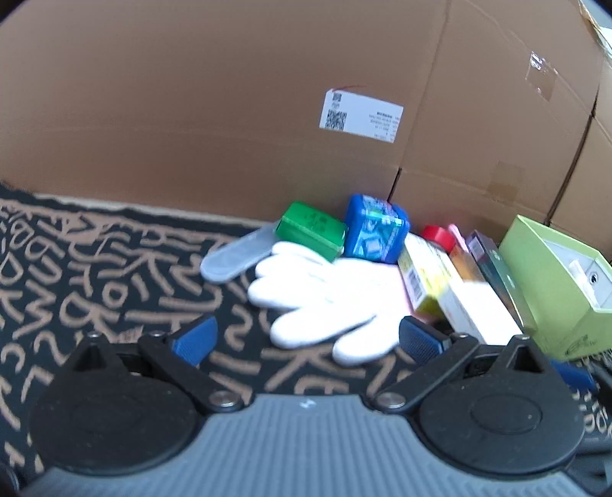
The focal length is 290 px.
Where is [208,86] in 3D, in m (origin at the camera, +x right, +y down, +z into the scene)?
(-0.091, -0.150, 0.222)

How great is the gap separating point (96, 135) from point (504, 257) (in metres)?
0.499

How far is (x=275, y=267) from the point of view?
0.224 m

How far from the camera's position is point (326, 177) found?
294 millimetres

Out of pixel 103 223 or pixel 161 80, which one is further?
pixel 103 223

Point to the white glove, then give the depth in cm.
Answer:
(329, 302), 21.8 cm

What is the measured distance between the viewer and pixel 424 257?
0.272 meters

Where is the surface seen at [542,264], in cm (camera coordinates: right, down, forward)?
(25.7, 1.8, 23.2)

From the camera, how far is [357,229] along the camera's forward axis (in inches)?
10.77

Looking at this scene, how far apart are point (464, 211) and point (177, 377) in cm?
38.1

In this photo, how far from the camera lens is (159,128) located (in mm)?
238

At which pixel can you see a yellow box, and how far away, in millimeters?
(424, 275), 237 millimeters

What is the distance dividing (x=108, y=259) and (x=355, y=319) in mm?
212

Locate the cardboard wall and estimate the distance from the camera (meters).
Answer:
(229, 114), 0.241 meters

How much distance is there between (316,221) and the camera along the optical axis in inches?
11.07

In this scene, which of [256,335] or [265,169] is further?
[265,169]

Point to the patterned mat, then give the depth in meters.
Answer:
(95, 275), 0.184 meters

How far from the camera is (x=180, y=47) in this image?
19.3 cm

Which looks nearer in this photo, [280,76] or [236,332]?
[236,332]

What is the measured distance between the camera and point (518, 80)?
0.229 meters

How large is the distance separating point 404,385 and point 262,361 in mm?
123
